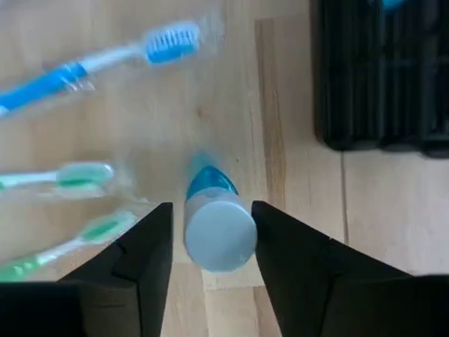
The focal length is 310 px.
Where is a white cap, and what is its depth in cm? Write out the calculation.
Pixel: (218, 233)
Opposite edges: (184, 235), (256, 235)
Span in pixels = 256 − 184 = 72 px
Physical span ≈ 2.1 cm
Depth = focal length × physical span / span in pixels = 310 × 2.1 / 72 = 9.0 cm
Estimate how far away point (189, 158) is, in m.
0.18
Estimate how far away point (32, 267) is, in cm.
18.7
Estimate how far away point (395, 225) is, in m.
0.18
